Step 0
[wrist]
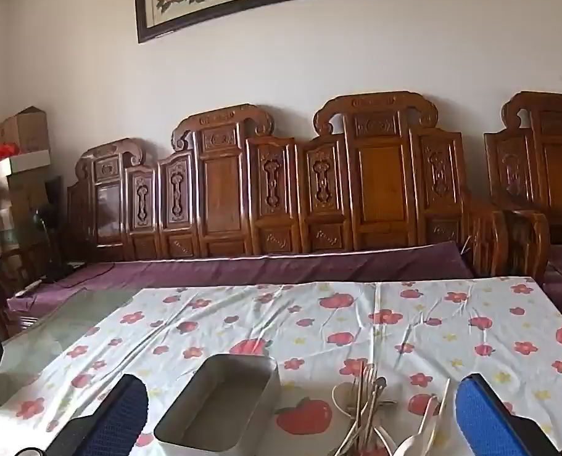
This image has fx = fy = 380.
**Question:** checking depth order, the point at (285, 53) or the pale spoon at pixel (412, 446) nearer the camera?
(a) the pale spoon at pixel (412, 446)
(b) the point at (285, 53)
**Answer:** a

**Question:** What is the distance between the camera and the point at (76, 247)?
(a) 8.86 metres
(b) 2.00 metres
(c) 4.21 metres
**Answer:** b

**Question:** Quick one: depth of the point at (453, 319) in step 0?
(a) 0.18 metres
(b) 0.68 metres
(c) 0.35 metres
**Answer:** b

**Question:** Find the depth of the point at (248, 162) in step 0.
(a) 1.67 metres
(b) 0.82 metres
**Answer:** a

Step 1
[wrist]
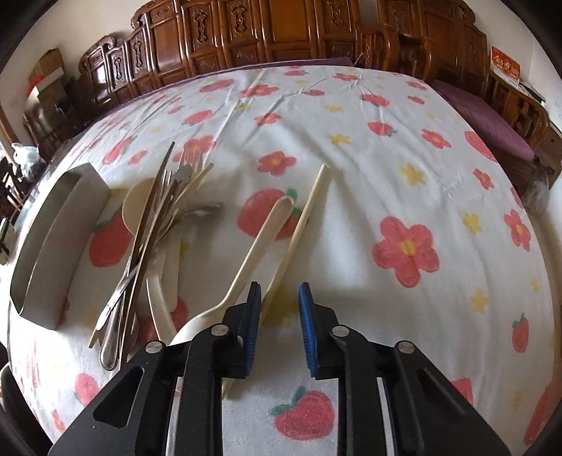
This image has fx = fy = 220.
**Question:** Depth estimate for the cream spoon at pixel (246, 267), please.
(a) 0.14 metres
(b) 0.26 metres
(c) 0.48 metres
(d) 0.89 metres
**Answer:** a

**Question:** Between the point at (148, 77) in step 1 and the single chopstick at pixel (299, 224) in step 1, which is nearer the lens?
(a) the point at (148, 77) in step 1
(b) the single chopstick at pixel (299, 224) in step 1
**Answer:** b

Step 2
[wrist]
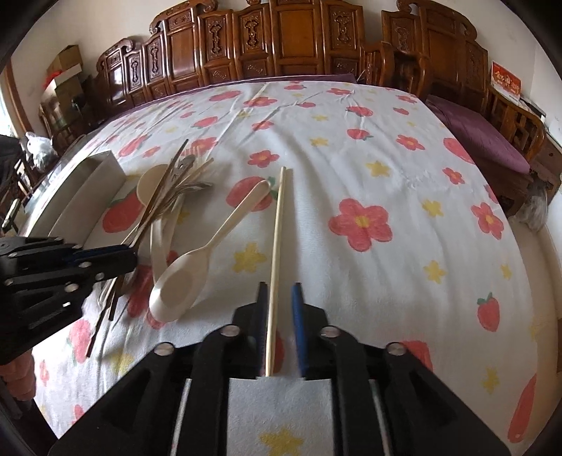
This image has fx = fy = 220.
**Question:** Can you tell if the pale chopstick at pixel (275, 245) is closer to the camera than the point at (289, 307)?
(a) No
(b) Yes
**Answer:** a

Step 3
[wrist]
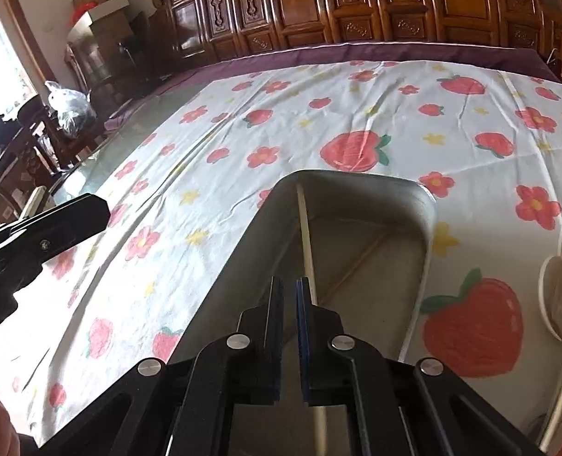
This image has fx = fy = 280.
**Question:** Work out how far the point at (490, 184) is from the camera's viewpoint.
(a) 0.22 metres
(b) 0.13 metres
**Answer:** a

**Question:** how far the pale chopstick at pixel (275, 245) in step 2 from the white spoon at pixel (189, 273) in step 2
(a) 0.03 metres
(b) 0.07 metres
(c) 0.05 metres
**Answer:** b

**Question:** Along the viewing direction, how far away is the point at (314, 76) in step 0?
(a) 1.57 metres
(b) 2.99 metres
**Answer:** a

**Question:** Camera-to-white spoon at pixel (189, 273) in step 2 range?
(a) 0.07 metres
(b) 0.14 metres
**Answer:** b

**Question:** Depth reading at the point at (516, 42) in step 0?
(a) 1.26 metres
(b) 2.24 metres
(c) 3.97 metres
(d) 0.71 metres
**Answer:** a

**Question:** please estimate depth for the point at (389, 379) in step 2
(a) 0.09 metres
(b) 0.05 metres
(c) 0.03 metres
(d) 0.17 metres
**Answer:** b

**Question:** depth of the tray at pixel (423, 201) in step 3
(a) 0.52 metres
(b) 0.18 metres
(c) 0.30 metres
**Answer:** b

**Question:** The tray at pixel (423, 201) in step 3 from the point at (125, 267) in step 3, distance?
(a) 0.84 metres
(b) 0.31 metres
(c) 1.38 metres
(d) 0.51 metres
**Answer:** b

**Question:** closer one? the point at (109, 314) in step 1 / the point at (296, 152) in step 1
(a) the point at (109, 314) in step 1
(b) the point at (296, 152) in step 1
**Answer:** a

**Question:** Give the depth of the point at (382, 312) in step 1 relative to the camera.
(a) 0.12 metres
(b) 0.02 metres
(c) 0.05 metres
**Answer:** a

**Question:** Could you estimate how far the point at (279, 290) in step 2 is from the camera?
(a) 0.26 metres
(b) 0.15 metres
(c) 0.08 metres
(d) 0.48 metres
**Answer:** b

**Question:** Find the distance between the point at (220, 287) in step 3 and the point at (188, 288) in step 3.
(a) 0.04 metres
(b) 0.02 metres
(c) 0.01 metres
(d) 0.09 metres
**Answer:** d

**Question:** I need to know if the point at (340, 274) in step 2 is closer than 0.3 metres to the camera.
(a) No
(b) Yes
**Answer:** b

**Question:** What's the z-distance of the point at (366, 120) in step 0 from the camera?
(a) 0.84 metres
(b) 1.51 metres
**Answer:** b

